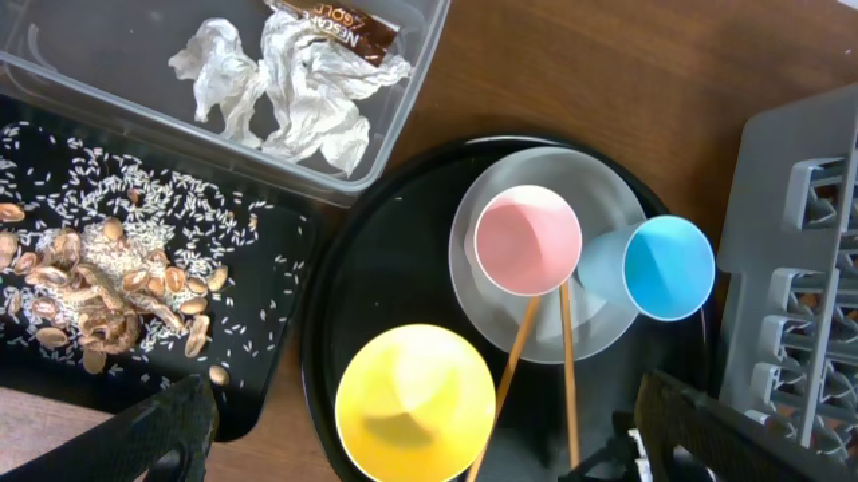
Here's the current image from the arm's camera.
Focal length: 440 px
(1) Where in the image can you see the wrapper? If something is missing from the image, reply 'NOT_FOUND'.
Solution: (x=341, y=27)
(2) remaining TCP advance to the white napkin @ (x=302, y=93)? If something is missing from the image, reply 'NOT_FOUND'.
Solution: I'd say 287 mm.
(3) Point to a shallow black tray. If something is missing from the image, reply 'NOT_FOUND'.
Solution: (x=268, y=362)
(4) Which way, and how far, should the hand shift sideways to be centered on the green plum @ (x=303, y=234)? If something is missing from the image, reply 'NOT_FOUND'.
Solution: NOT_FOUND
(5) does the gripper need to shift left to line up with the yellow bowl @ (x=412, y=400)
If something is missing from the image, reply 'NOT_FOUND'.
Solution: Yes.
